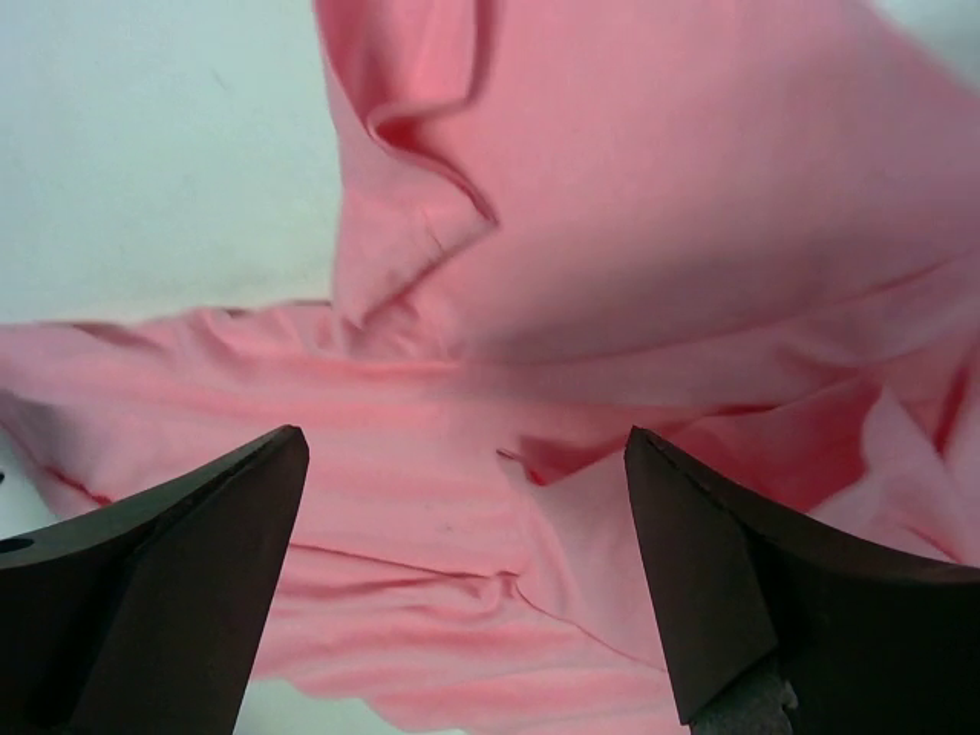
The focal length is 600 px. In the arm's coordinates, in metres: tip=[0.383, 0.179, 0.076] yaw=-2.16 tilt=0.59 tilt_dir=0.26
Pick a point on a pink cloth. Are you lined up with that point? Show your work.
Pink cloth: pixel (712, 198)
Spot straight below the gripper: (560, 340)
Error right in the image ≈ 0.040 m
Error up in the image ≈ 0.051 m
Image right, in the arm's axes = (cos(yaw), sin(yaw)) = (cos(-2.16), sin(-2.16)) = (-0.556, -0.831)
Image up, in the arm's axes = (-sin(yaw), cos(yaw)) = (0.831, -0.556)
Move = error right * image right + error up * image up = 0.040 * (-0.556, -0.831) + 0.051 * (0.831, -0.556) = (0.020, -0.062) m
Goal = tip + move = (0.383, 0.179) + (0.020, -0.062) = (0.403, 0.117) m
Length of the move = sqrt(0.020^2 + (-0.062)^2) = 0.065 m
Lined up (within 0.02 m)? 0.065 >= 0.02, so no
